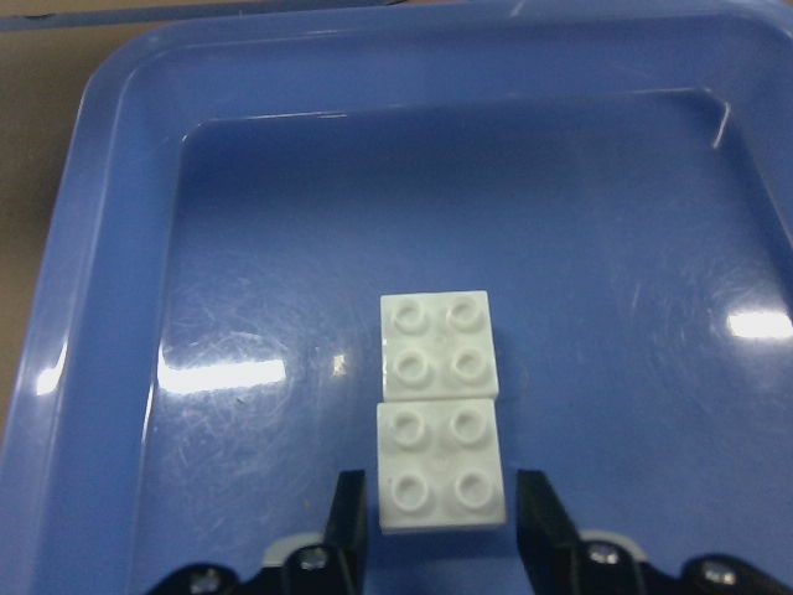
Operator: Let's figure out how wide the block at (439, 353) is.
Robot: About 0.03 m.
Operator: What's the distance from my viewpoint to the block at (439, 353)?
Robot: About 0.16 m.
